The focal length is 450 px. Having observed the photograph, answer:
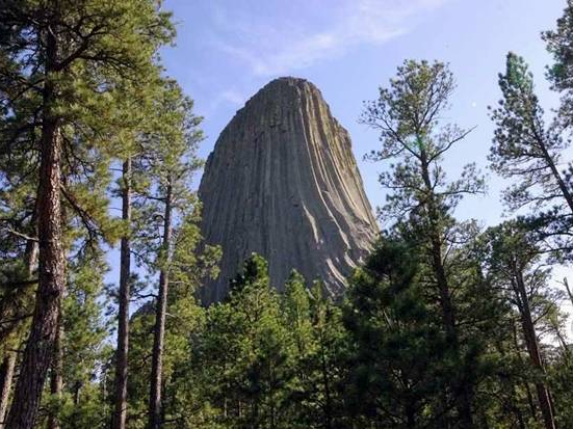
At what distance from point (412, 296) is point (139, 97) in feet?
26.0

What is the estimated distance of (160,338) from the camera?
1426cm

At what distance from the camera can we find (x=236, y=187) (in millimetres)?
63082

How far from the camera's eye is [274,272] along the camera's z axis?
2015 inches

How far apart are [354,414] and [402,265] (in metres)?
4.09

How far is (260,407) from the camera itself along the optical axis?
15.9m

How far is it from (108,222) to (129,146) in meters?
1.47

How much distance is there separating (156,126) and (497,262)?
403 inches

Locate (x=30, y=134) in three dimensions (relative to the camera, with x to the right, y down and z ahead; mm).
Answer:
(-4493, -1407, 7968)

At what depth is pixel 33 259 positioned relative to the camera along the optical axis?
10.5 metres

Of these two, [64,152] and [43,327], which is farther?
[64,152]

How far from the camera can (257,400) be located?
15.1m

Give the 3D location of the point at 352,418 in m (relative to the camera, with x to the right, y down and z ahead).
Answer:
(1.73, 5.38, 11.83)

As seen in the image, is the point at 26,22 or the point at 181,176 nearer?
the point at 26,22

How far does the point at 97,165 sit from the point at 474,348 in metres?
9.48

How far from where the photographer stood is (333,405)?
1304cm

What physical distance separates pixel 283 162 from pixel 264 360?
1866 inches

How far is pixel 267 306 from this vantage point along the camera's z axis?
1951 cm

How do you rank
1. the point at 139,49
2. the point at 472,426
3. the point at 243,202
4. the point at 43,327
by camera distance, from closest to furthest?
the point at 43,327 → the point at 139,49 → the point at 472,426 → the point at 243,202

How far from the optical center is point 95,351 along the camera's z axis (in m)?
14.5

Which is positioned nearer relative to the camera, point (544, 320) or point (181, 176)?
point (181, 176)

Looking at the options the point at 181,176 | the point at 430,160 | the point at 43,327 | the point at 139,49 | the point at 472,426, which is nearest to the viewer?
the point at 43,327

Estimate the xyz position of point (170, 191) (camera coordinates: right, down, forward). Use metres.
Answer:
(-4.17, -0.82, 16.16)
